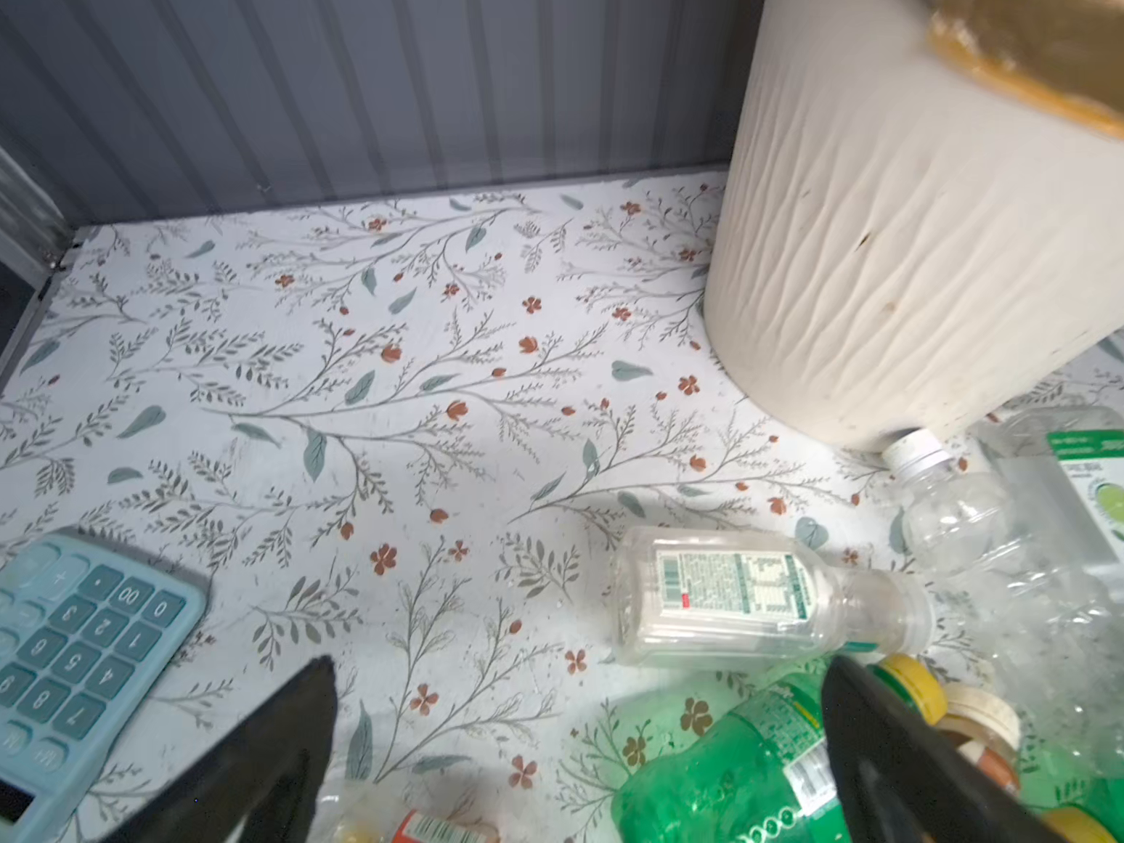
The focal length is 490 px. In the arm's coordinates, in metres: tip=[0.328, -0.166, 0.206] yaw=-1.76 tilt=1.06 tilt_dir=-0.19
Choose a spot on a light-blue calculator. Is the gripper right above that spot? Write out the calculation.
Light-blue calculator: pixel (30, 673)
Spot straight below the gripper: (573, 738)
Offset right in the image ≈ -0.274 m
Offset up in the image ≈ 0.028 m
Image right, in the arm's axes = (cos(yaw), sin(yaw)) = (cos(-1.76), sin(-1.76)) = (-0.188, -0.982)
Image up, in the arm's axes = (-sin(yaw), cos(yaw)) = (0.982, -0.188)
Move = offset right × image right + offset up × image up = -0.274 × (-0.188, -0.982) + 0.028 × (0.982, -0.188) = (0.079, 0.264) m
Goal = tip + move = (0.328, -0.166) + (0.079, 0.264) = (0.407, 0.098) m
Length of the move = √(0.079² + 0.264²) = 0.276 m
Lined up (within 0.02 m)? 0.276 ≥ 0.02, so no
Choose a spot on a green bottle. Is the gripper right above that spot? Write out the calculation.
Green bottle: pixel (731, 771)
Spot straight below the gripper: (573, 738)
Offset right in the image ≈ 0.066 m
Offset up in the image ≈ -0.014 m
Image right, in the arm's axes = (cos(yaw), sin(yaw)) = (cos(-1.76), sin(-1.76)) = (-0.188, -0.982)
Image up, in the arm's axes = (-sin(yaw), cos(yaw)) = (0.982, -0.188)
Move = offset right × image right + offset up × image up = 0.066 × (-0.188, -0.982) + (-0.014) × (0.982, -0.188) = (-0.026, -0.062) m
Goal = tip + move = (0.328, -0.166) + (-0.026, -0.062) = (0.302, -0.228) m
Length of the move = √((-0.026)² + (-0.062)²) = 0.067 m
Lined up (within 0.02 m)? 0.067 ≥ 0.02, so no
